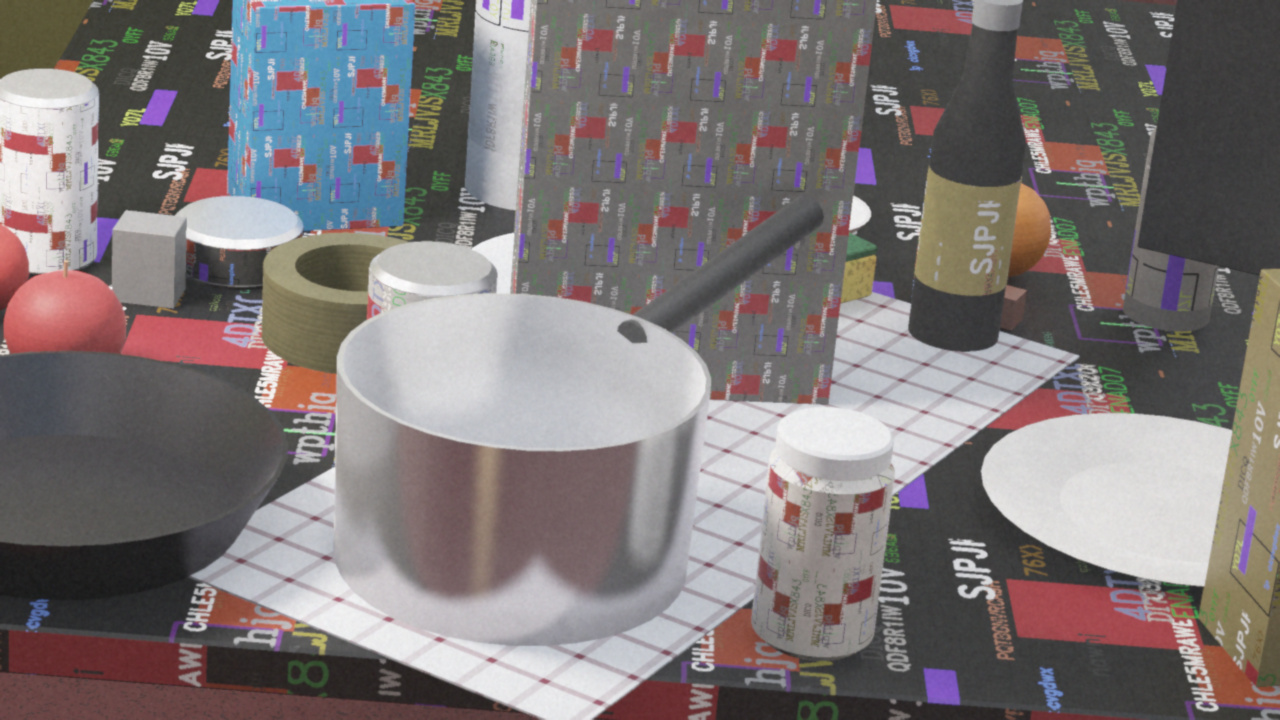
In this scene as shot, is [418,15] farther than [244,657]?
Yes

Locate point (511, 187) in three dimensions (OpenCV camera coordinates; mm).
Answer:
(-90, -121, 2150)

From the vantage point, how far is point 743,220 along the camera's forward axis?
184.1 cm

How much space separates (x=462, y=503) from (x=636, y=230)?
32.9 cm

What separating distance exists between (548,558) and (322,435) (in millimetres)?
276

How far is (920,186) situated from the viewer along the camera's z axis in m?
2.27

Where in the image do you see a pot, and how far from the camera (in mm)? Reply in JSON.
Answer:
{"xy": [523, 508], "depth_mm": 1557}

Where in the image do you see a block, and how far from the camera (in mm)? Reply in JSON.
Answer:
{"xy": [149, 259], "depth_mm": 1938}

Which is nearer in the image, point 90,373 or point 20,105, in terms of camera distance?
point 90,373

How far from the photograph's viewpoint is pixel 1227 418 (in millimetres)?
1933

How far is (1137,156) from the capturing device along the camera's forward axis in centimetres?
236.8

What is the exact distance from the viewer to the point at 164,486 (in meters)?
1.72

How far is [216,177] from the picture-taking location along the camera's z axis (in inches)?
85.26

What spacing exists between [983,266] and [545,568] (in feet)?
1.66

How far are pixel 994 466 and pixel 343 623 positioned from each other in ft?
1.40

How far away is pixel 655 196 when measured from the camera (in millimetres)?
1830

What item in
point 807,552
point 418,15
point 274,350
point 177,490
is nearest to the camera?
point 807,552

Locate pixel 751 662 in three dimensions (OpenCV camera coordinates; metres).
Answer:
(0.058, 0.158, 1.600)

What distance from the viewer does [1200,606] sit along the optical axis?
1681 millimetres
